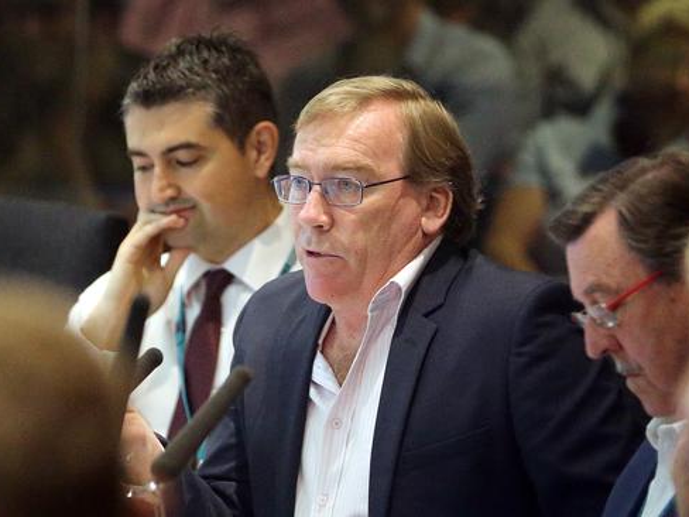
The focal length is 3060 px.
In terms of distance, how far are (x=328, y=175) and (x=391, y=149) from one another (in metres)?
0.13

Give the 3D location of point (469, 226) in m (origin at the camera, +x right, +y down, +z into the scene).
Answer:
(0.23, -0.06, 5.53)

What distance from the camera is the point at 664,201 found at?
14.9ft

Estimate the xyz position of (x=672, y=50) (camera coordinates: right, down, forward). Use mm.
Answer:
(1148, -728, 10700)

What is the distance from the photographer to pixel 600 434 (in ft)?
16.3

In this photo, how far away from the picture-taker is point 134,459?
4.77 metres

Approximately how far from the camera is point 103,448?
6.51 ft

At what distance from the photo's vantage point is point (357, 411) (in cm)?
519

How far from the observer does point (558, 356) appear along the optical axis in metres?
5.04

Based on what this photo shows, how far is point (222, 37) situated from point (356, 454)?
79.1 inches

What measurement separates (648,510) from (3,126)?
24.8ft

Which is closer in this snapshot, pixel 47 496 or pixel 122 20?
pixel 47 496

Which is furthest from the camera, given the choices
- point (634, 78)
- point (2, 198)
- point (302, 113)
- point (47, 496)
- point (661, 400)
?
point (634, 78)

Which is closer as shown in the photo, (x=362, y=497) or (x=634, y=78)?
(x=362, y=497)

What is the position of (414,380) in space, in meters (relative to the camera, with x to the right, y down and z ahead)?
(0.12, 0.20, 5.12)

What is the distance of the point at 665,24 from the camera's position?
10.7 meters

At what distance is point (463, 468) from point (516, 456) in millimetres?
88

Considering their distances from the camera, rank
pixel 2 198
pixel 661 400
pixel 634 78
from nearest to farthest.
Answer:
pixel 661 400
pixel 2 198
pixel 634 78

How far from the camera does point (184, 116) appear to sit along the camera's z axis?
21.7 feet

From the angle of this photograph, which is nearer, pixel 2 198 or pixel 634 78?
pixel 2 198

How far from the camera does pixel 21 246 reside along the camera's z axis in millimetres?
7325

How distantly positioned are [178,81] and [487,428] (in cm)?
188
